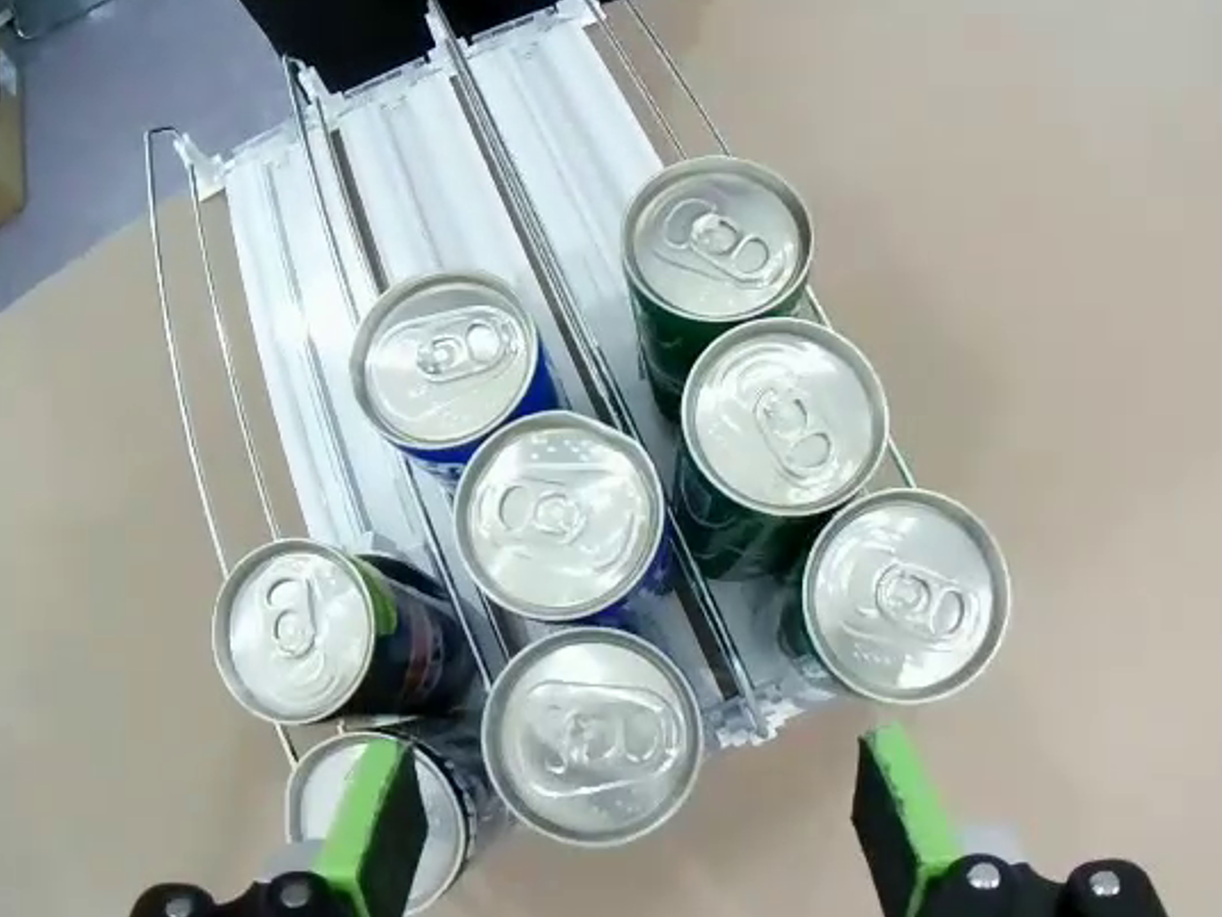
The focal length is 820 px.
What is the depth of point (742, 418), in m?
0.20
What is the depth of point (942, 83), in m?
0.38
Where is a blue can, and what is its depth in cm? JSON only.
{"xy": [450, 363], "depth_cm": 20.8}
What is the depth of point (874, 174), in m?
0.37
